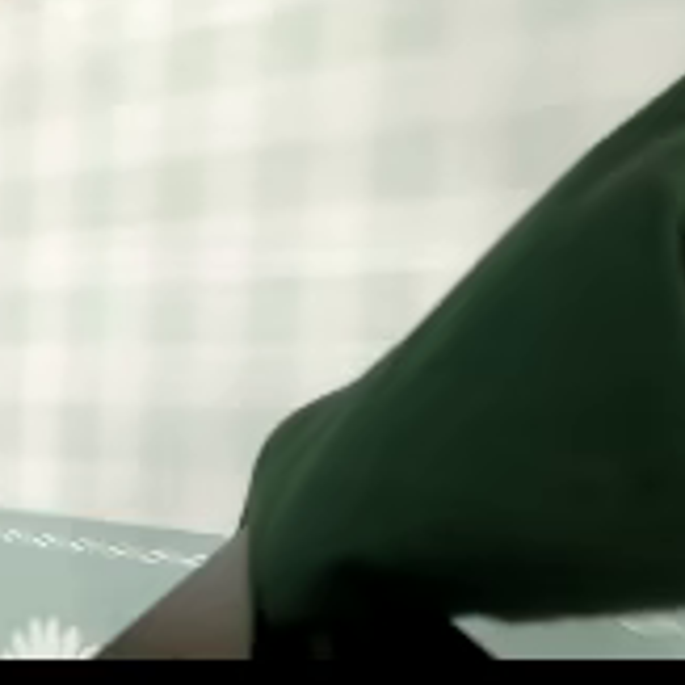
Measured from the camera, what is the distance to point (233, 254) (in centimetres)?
58.7

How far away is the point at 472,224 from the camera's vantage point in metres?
0.507

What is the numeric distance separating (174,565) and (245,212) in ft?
0.753

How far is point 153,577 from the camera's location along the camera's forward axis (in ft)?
2.041

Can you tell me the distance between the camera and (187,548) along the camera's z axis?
604mm

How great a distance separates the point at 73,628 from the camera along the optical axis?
0.664 meters

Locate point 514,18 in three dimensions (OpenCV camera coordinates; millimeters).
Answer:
(86, -162, 492)

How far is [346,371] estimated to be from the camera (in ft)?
1.786

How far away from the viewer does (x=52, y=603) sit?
2.206ft

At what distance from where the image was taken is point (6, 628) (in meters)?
0.701

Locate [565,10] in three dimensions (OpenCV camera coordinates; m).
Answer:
(0.107, -0.161, 0.479)

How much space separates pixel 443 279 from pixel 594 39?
0.136m

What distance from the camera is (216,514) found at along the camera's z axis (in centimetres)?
59.3

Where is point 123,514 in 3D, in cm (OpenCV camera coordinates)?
(-14.6, 11.6, 63.5)
